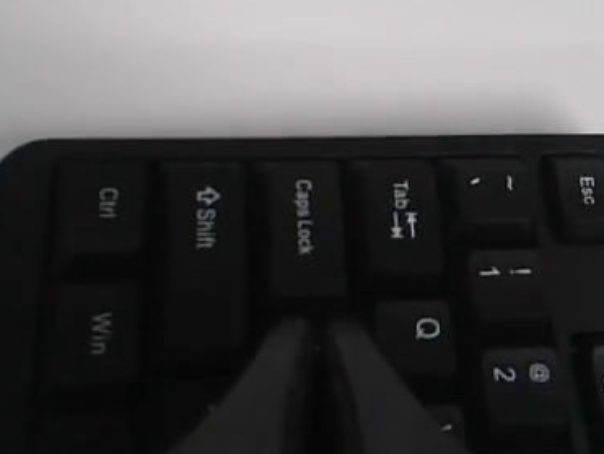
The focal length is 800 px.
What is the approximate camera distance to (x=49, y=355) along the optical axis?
0.14 m

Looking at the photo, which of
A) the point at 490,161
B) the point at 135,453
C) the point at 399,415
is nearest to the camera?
the point at 399,415

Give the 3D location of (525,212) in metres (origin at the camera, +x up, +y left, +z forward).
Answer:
(0.003, -0.044, 0.159)

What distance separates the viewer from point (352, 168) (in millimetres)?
161

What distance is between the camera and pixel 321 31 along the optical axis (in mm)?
194

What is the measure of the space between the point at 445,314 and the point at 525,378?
0.059ft

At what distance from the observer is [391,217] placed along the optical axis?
0.16 m

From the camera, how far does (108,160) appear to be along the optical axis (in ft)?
0.53

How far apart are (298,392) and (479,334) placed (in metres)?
0.07

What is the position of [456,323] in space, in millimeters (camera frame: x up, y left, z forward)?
(-18, -29, 151)

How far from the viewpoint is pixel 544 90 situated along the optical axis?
194 mm

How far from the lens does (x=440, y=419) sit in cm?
14.3

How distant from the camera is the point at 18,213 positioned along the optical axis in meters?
0.15

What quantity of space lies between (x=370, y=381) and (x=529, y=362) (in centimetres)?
6.3

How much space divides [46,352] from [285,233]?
4.8cm

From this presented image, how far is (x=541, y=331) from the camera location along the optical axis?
0.496ft

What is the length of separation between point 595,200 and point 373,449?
0.330 feet

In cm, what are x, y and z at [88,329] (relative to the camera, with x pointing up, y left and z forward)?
(-1.8, 3.8, 14.5)

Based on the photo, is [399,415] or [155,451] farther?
[155,451]

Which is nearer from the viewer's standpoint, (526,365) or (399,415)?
(399,415)

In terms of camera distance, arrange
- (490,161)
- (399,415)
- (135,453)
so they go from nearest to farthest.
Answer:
1. (399,415)
2. (135,453)
3. (490,161)

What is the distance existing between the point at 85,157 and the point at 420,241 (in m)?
0.07

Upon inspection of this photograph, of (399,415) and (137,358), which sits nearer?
(399,415)
